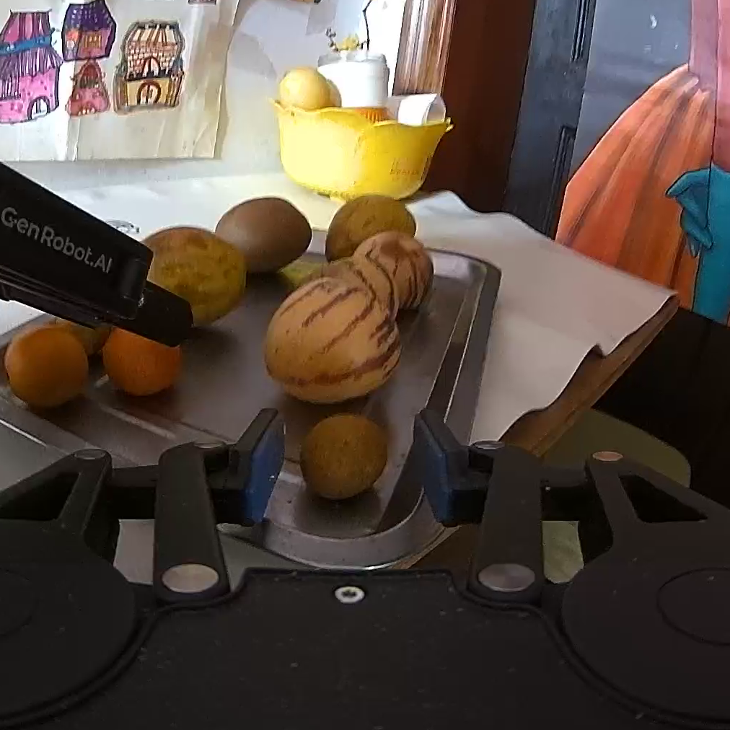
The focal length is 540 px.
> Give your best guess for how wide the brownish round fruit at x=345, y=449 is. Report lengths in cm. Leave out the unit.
2.8
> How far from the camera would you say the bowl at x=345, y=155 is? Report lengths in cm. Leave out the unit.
53.8
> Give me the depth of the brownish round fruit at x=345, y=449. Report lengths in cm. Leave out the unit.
16.5
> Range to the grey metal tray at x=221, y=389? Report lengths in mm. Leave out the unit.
224
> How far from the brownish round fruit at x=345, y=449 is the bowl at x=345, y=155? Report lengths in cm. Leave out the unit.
41.8
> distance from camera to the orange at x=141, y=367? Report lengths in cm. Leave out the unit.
20.1
